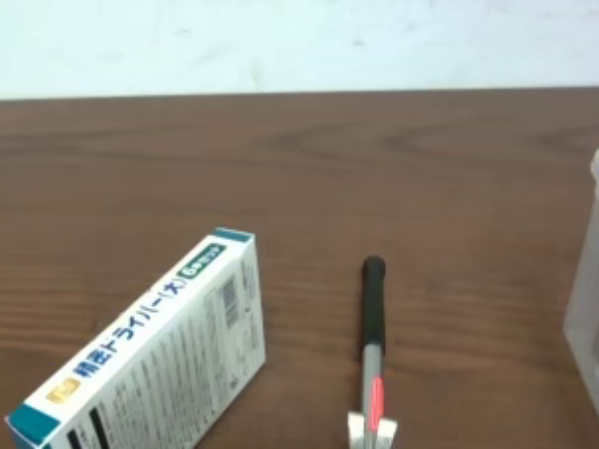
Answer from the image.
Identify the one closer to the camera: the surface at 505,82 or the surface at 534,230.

surface at 534,230

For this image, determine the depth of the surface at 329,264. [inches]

15.8

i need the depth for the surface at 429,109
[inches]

23.0

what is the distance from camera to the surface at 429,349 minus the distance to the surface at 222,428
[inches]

2.0

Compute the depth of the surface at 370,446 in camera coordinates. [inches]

8.8

